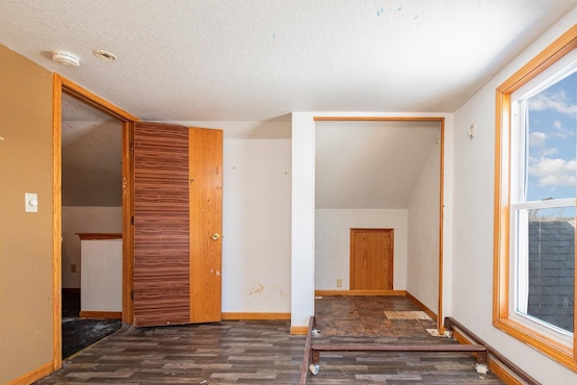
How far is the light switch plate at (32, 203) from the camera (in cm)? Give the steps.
Edge pixels: (31, 193), (31, 212)
Actual size ≈ 13.5 cm
Size in pixels = 212 - 193 = 19 px
Focal length ≈ 290 px
Distance = focal length · actual size / size in pixels = 290 · 13.5 / 19 = 206.1 cm
